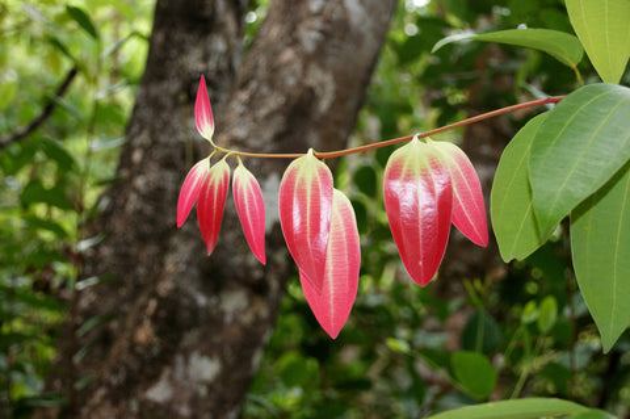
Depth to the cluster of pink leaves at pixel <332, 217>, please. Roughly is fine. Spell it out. fifteen inches
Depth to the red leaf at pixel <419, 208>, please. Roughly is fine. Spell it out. fourteen inches
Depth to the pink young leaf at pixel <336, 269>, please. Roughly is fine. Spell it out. fourteen inches
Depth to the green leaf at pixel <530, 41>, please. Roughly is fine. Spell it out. sixteen inches
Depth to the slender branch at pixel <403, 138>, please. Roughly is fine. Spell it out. fourteen inches
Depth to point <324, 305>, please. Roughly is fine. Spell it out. fourteen inches
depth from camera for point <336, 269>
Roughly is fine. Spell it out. fourteen inches
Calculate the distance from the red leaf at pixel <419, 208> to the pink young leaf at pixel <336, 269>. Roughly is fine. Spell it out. two inches
